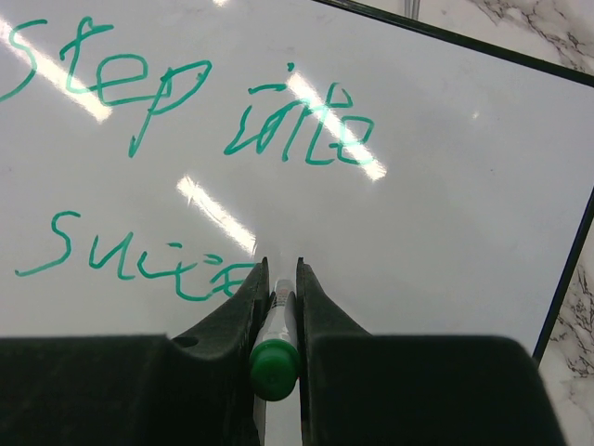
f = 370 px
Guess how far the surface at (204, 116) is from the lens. 7.9 inches
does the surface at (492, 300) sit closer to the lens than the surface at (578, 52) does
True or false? true
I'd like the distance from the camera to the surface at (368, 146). 7.9 inches
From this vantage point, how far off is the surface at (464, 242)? 8.1 inches
